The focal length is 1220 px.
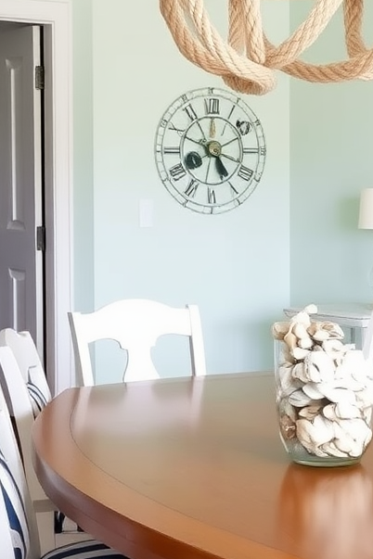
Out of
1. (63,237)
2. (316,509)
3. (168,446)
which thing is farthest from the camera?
(63,237)

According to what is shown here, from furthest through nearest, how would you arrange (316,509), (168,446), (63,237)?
(63,237) → (168,446) → (316,509)

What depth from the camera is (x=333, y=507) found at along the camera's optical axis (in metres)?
2.12

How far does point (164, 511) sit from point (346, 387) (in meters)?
0.46

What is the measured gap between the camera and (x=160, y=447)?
2.64 metres

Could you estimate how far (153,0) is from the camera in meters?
5.62

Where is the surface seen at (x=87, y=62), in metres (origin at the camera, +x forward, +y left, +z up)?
(5.51, 0.44, 0.98)

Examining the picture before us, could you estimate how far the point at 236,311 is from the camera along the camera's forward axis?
6.02 meters

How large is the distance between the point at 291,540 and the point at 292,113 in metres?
4.38

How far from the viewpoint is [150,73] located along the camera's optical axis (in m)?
5.67

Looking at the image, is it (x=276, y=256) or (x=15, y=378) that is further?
(x=276, y=256)

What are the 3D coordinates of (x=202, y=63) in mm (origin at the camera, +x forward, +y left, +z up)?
(2443, -32, 433)

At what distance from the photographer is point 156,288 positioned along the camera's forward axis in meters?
5.76

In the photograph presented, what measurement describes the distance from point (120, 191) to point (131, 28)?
75 centimetres

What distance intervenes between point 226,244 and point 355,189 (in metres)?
0.69

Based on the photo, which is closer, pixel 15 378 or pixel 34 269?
pixel 15 378

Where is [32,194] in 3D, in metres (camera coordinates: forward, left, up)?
(5.68, 0.71, 0.39)

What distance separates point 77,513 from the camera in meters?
2.27

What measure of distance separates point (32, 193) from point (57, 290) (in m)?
0.47

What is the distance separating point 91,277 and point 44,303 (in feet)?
0.91

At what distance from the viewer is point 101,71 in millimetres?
5538

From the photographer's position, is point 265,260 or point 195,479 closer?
point 195,479

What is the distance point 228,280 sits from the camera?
235 inches
